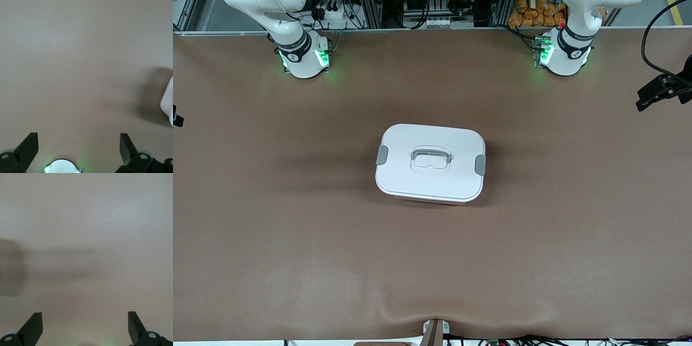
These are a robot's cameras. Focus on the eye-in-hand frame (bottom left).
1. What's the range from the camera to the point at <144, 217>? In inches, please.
22 inches.
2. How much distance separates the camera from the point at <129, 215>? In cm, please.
56 centimetres.
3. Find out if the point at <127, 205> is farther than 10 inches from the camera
Yes.
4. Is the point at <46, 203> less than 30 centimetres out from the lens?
No.
